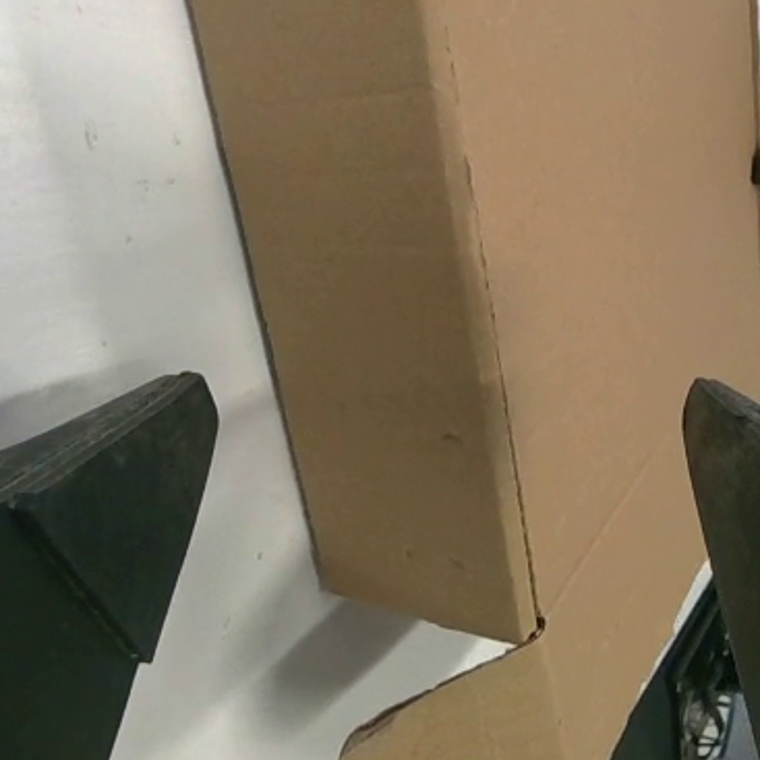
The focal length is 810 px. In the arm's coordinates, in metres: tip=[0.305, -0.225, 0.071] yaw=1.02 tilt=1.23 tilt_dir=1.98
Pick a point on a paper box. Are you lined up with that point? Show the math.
Paper box: at (483, 189)
Spot straight below the gripper: (202, 367)
Error right in the image: about 0.016 m
Error up in the image: about 0.038 m
Image right, in the arm's axes = (cos(yaw), sin(yaw)) = (cos(1.02), sin(1.02)) = (0.523, 0.852)
Image up, in the arm's axes = (-sin(yaw), cos(yaw)) = (-0.852, 0.523)
Move = error right * image right + error up * image up = 0.016 * (0.523, 0.852) + 0.038 * (-0.852, 0.523) = (-0.024, 0.034) m
Target = tip + move = (0.305, -0.225) + (-0.024, 0.034) = (0.281, -0.191) m
Distance to move = sqrt((-0.024)^2 + 0.034^2) = 0.042 m
Lined up (within 0.02 m)? 0.042 >= 0.02, so no
